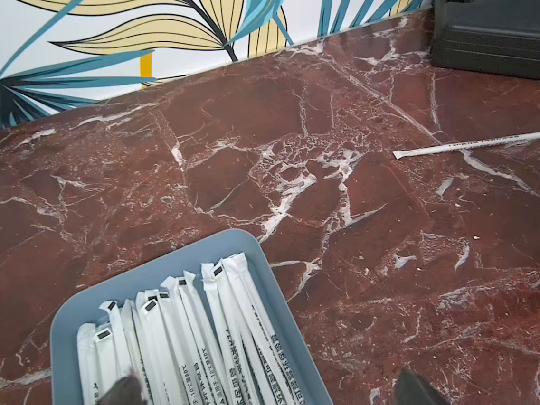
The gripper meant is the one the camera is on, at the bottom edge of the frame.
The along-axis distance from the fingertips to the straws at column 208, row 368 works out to 12 centimeters.
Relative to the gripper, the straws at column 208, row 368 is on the left.
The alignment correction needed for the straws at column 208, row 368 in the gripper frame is 5 centimeters to the left and 15 centimeters down.
